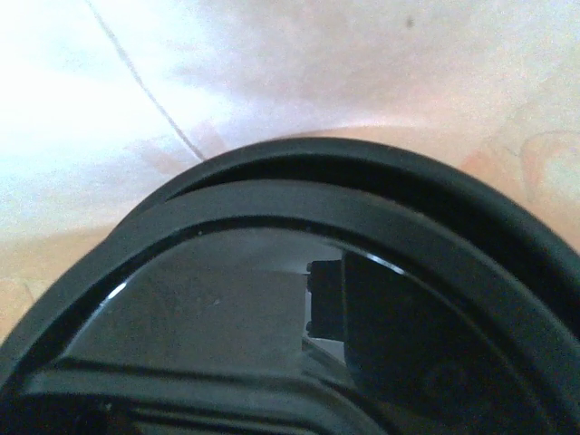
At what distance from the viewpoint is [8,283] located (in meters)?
0.22

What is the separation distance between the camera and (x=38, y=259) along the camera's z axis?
0.734 ft

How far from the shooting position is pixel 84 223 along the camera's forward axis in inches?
8.96

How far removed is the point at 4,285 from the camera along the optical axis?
0.723 ft
